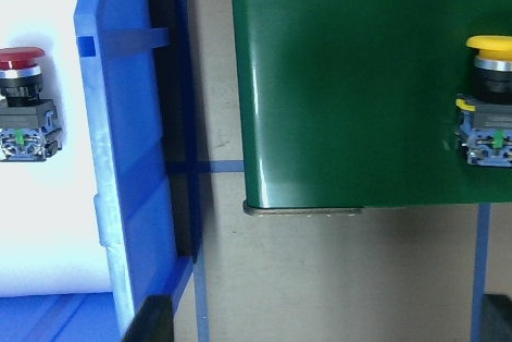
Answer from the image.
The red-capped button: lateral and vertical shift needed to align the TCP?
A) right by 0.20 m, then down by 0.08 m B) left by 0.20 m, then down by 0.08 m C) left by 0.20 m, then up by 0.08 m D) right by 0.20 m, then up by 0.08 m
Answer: C)
